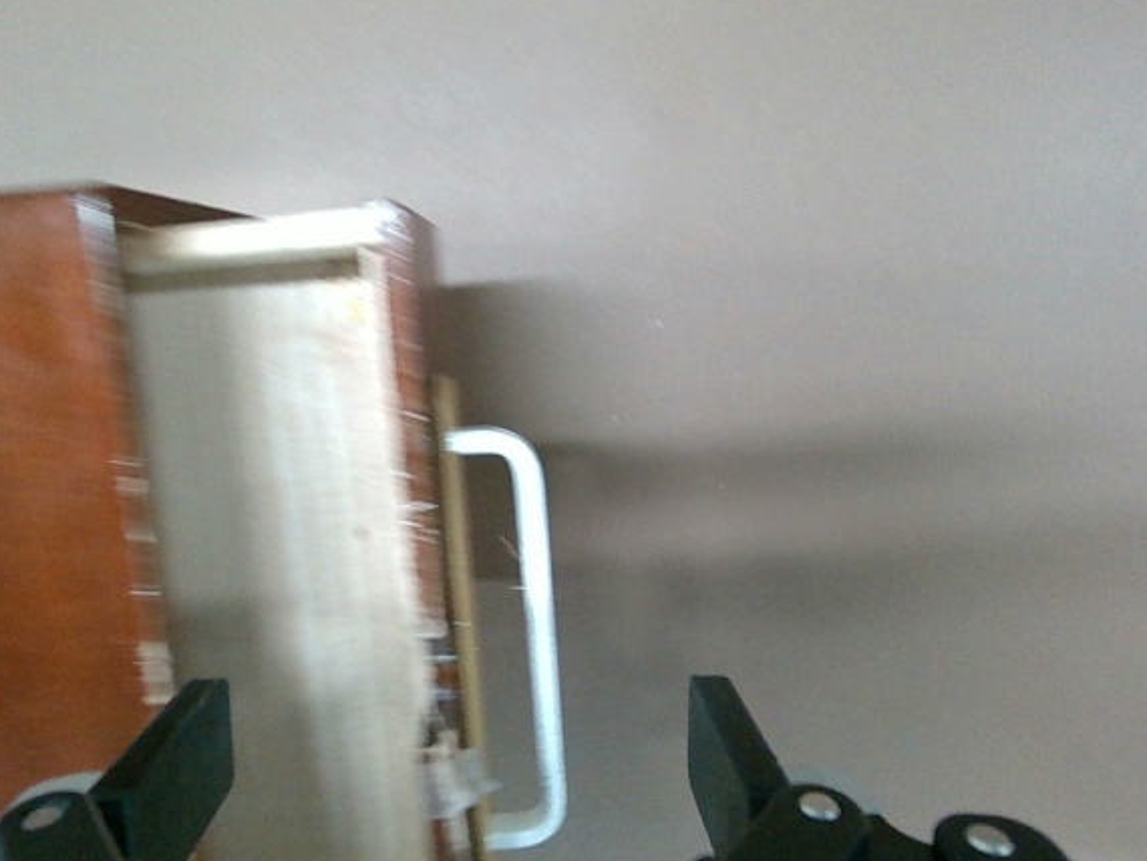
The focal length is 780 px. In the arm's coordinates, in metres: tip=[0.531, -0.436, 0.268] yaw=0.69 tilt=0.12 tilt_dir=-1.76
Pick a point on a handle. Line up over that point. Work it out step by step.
Handle: at (514, 829)
Spot straight below the gripper: (536, 432)
Error right in the image ≈ -0.002 m
Error up in the image ≈ -0.130 m
Image right, in the arm's axes = (cos(yaw), sin(yaw)) = (cos(0.69), sin(0.69)) = (0.771, 0.637)
Image up, in the arm's axes = (-sin(yaw), cos(yaw)) = (-0.637, 0.771)
Move = error right · image right + error up · image up = -0.002 · (0.771, 0.637) + (-0.130) · (-0.637, 0.771) = (0.081, -0.102) m
New position = tip + move = (0.531, -0.436) + (0.081, -0.102) = (0.612, -0.538) m
Length of the move = √(0.081² + (-0.102)²) = 0.130 m
Lined up before the move (within 0.02 m)? 0.130 ≥ 0.02, so no
